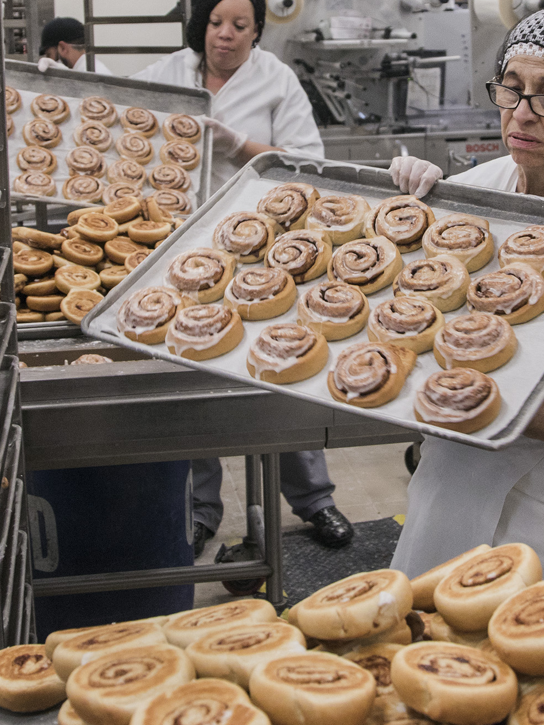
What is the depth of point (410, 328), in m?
1.654
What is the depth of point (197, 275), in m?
1.824
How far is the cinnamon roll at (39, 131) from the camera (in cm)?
312.1
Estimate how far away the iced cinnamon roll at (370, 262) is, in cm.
178.9
